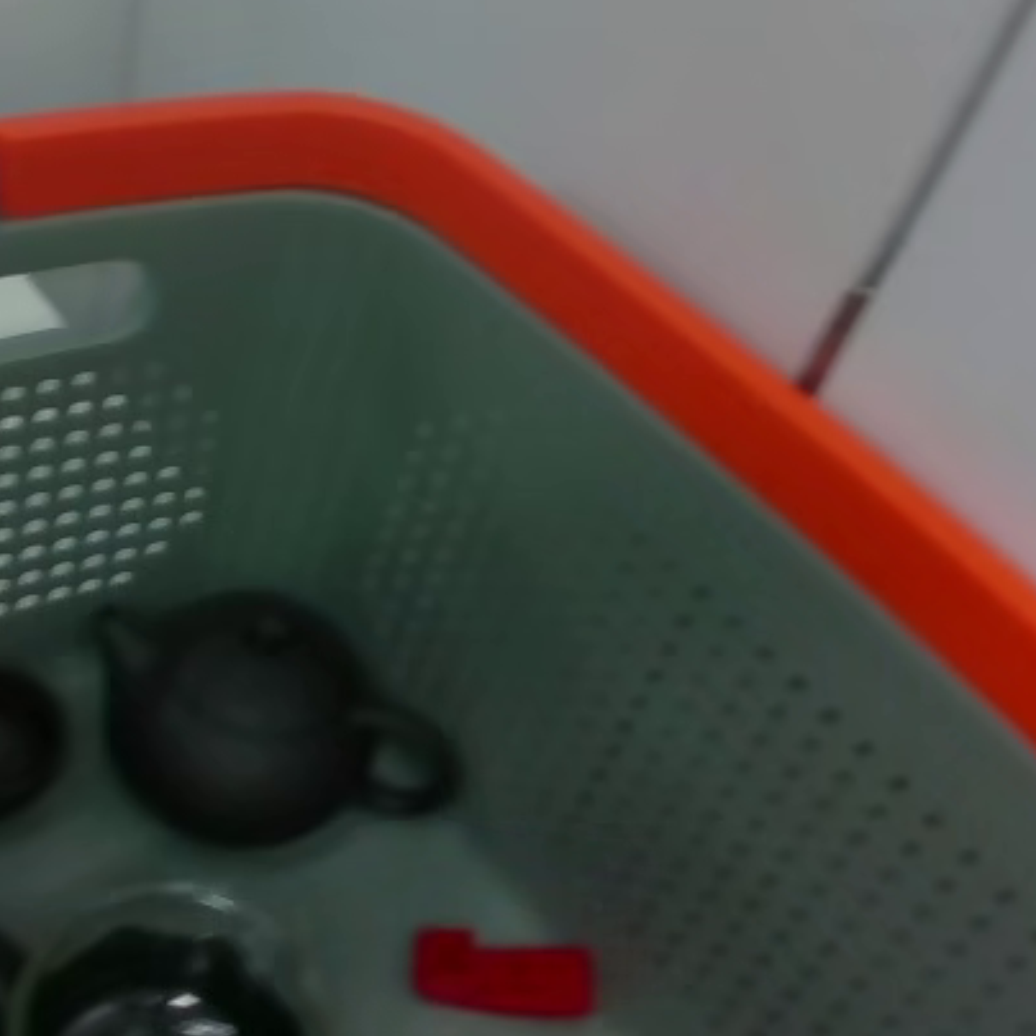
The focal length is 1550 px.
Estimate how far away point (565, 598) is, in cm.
41.3
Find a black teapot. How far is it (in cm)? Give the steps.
Location: (250, 726)
Edge pixels: (108, 737), (383, 701)
Size in pixels = √((383 - 108)² + (737 - 701)²) = 277 px
Real size ≈ 8.2 cm
Depth = focal length · real size / size in pixels = 1550 · 8.2 / 277 = 45.9 cm
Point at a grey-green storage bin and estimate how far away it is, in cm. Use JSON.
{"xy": [773, 726], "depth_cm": 36.9}
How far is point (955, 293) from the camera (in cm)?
36.2
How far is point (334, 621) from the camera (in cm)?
48.8
